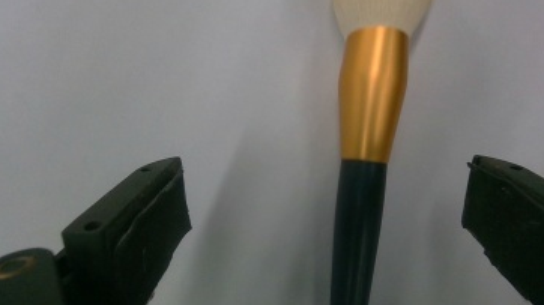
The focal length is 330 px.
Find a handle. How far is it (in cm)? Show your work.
Pixel: (359, 247)
Edge pixels: (333, 244), (377, 248)
Size in pixels = √((377 - 333)² + (248 - 244)²) = 44 px
Physical size ≈ 1.5 cm
Depth = focal length × physical size / size in pixels = 330 × 1.5 / 44 = 11.2 cm
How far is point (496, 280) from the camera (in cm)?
12.9
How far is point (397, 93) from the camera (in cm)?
11.5
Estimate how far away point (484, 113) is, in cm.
13.7
